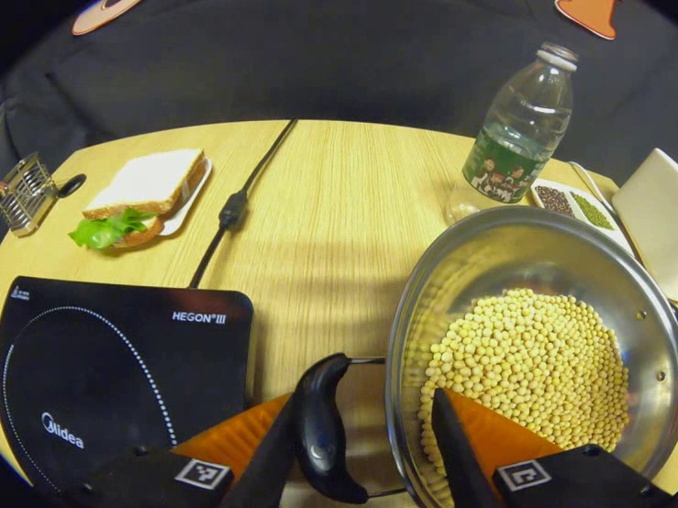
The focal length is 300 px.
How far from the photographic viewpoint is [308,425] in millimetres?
104

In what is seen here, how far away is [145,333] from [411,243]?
0.224 m

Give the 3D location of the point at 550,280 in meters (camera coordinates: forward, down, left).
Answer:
(0.201, 0.023, -0.180)

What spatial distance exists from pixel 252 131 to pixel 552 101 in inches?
15.30

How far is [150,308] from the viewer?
0.487ft

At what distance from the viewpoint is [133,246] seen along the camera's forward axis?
23.5 centimetres

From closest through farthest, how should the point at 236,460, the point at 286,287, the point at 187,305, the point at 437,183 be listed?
1. the point at 236,460
2. the point at 187,305
3. the point at 286,287
4. the point at 437,183

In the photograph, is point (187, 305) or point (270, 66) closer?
point (187, 305)

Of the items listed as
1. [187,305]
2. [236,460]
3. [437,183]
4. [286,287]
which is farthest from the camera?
[437,183]

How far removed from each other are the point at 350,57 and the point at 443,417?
0.489 metres

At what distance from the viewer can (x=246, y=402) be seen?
0.123 m

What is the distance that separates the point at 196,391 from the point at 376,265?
0.561 feet

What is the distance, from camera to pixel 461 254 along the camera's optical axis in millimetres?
175

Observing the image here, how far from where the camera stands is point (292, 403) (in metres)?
0.119

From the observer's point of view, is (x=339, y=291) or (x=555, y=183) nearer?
(x=339, y=291)

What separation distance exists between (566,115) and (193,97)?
1.690 feet

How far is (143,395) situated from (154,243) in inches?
6.83

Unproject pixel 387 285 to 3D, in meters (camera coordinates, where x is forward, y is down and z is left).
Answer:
(0.225, 0.028, -0.038)

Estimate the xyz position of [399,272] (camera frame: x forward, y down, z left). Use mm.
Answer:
(233, 17, -49)

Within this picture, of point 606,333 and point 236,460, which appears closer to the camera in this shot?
point 236,460

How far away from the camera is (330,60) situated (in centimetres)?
35.0

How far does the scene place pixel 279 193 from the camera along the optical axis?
291mm

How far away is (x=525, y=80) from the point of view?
0.469ft
